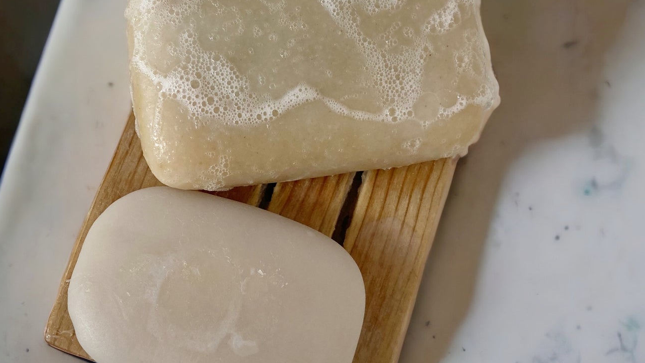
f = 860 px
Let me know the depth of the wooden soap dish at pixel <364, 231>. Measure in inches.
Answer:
The wooden soap dish at pixel <364, 231> has a depth from the camera of 9.0 inches.
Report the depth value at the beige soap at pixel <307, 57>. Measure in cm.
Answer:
The estimated depth of the beige soap at pixel <307, 57> from the camera is 21.1 centimetres.
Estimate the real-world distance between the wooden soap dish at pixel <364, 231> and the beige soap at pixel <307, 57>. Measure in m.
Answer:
The vector from the wooden soap dish at pixel <364, 231> to the beige soap at pixel <307, 57> has a length of 0.050 metres.
